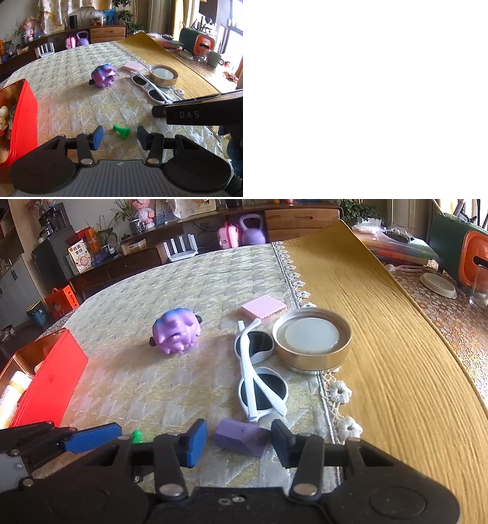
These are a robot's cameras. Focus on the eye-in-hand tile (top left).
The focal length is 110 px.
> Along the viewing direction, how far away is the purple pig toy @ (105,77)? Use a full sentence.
Looking through the camera, the purple pig toy @ (105,77) is about 8.6 inches away.
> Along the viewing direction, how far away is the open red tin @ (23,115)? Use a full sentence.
Looking through the camera, the open red tin @ (23,115) is about 4.8 inches away.
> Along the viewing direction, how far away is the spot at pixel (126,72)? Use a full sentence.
Looking through the camera, the spot at pixel (126,72) is about 11.8 inches away.
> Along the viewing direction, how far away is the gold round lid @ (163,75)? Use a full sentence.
Looking through the camera, the gold round lid @ (163,75) is about 10.0 inches away.
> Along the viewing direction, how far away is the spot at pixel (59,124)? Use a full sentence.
Looking through the camera, the spot at pixel (59,124) is about 6.7 inches away.
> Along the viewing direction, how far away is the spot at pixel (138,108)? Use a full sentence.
Looking through the camera, the spot at pixel (138,108) is about 8.1 inches away.
